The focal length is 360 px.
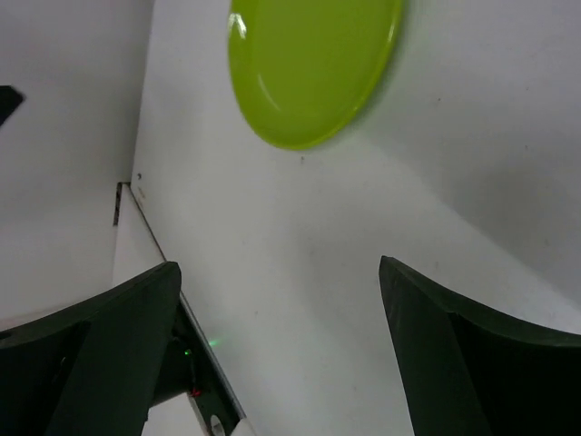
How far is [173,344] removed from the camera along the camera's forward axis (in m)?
0.42

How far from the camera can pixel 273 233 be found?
27.2cm

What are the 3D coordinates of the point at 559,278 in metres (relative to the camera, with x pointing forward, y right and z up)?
(0.133, 0.100, -0.022)

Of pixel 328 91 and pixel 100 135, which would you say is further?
pixel 100 135

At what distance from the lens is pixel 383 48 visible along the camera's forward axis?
0.536ft

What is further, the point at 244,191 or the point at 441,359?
the point at 244,191

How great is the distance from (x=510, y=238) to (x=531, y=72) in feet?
0.21

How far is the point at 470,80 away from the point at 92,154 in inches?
20.50

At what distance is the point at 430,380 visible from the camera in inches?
3.71

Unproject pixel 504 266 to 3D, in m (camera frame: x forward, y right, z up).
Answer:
(0.148, 0.088, -0.019)

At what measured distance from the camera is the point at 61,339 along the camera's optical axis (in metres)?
0.07

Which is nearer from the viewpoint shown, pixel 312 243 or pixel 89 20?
pixel 312 243

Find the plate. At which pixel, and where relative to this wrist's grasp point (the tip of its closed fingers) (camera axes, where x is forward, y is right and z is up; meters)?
(313,64), offset (0.059, 0.018, 0.110)

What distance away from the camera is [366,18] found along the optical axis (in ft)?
0.57

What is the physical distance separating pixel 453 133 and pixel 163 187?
36.2 cm

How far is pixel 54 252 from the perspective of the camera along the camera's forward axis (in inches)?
23.25

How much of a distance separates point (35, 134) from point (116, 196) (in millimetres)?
154

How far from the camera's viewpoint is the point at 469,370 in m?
0.07
